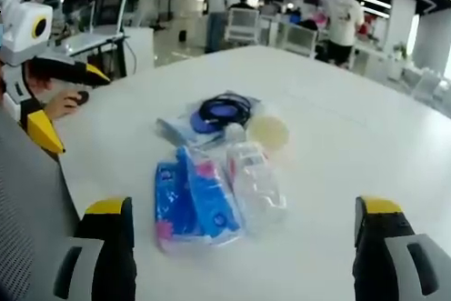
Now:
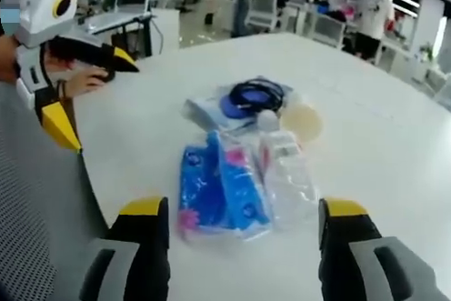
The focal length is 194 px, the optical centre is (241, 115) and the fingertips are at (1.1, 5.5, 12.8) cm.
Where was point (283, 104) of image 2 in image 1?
[250, 116]
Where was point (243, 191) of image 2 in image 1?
[213, 201]
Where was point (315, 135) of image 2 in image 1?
[282, 144]
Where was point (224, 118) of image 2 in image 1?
[193, 134]
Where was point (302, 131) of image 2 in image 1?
[269, 141]
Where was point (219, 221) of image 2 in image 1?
[192, 230]
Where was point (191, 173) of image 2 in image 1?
[164, 187]
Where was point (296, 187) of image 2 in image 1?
[263, 194]
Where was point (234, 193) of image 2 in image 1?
[205, 203]
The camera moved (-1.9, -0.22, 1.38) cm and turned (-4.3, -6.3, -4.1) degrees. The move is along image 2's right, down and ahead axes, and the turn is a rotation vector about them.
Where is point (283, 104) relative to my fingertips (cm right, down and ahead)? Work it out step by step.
Same point in image 1: (250, 116)
Lens distortion: small
With the camera's turn undone = (250, 116) rotated by (4.3, 6.3, 4.1) degrees = (272, 103)
Disparity in x = 272 - 283 = -11 px
Pixels from centre = 272 - 241 = 31 px
Depth = (focal length × move right - pixels from centre × move ahead) / disparity = (194 × (-1.9) - 31 × 1.38) / (-11) = (-368.6 - 42.78) / (-11) = -411.38 / (-11) = 37.4 cm
Right of the camera ≈ 8.1 cm
Down from the camera ≈ -2.3 cm
From the fingertips = (right, down, depth) - fingertips = (8.1, -2.3, 37.4) - (1.1, 5.5, 12.8) = (7.0, -7.8, 24.6) cm
Is that point where the fingertips would close? no
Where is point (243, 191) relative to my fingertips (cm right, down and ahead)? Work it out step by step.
Same point in image 1: (213, 201)
Lens distortion: too large to triangulate
Estimated depth ≈ 21.5 cm
Right of the camera ≈ 0.2 cm
Down from the camera ≈ 8.9 cm
From the fingertips = (right, down, depth) - fingertips = (0.2, 8.9, 21.5) - (1.1, 5.5, 12.8) = (-0.9, 3.4, 8.7) cm
Is that point where the fingertips would close? no
